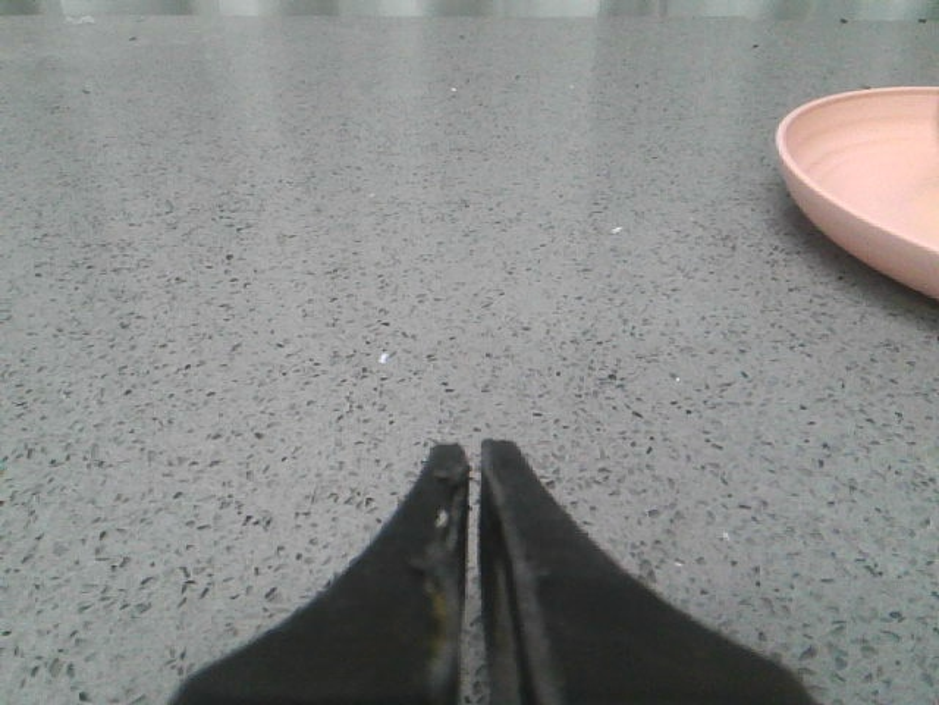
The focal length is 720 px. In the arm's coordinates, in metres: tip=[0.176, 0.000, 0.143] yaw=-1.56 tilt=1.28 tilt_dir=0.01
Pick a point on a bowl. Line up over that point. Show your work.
Bowl: pixel (859, 150)
Going straight down, the gripper lands at: (460, 664)
Error right in the picture ≈ 0.182 m
Error up in the picture ≈ 0.243 m
Picture right, in the arm's axes = (cos(yaw), sin(yaw)) = (cos(-1.56), sin(-1.56)) = (0.011, -1.000)
Picture up, in the arm's axes = (-sin(yaw), cos(yaw)) = (1.000, 0.011)
Move = error right * picture right + error up * picture up = 0.182 * (0.011, -1.000) + 0.243 * (1.000, 0.011) = (0.245, -0.179) m
Goal = tip + move = (0.176, 0.000) + (0.245, -0.179) = (0.421, -0.179) m
Distance to move = sqrt(0.245^2 + (-0.179)^2) = 0.303 m
Lined up to begin with (within 0.02 m)? 0.303 >= 0.02, so no
